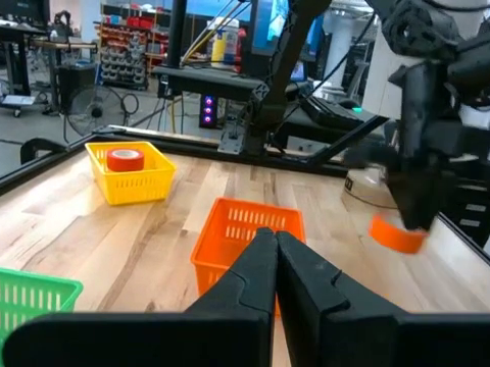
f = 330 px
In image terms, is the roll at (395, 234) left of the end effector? No.
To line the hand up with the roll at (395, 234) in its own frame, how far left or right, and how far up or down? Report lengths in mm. Right: 177 millimeters / down: 142 millimeters.
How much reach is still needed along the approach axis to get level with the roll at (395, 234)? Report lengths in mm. 270 millimeters.
